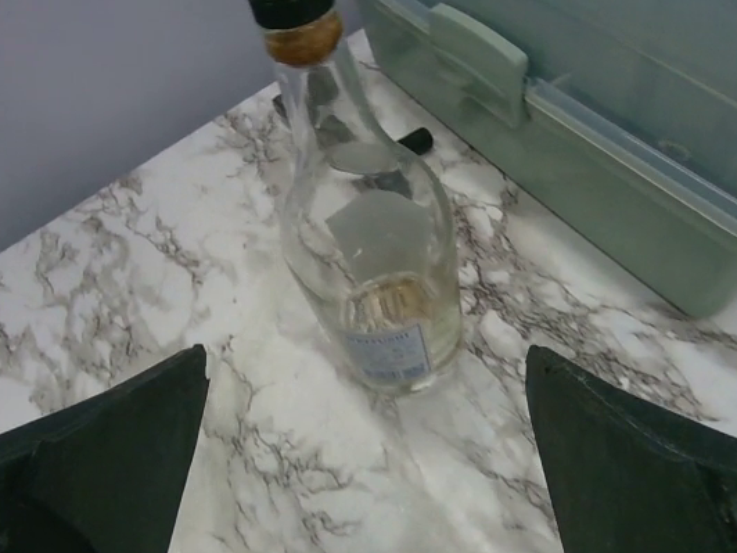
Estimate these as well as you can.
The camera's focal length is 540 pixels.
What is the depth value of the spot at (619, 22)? The camera sees the spot at (619, 22) at a depth of 27.4 cm.
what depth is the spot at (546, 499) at The spot at (546, 499) sits 30.5 cm from the camera.
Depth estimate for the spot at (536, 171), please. The z-distance from the camera to the spot at (536, 171) is 39.7 cm.
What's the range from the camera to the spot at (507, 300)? In camera coordinates, the spot at (507, 300) has a depth of 38.4 cm.
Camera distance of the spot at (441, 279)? Seen from the camera, the spot at (441, 279) lies at a depth of 27.8 cm.
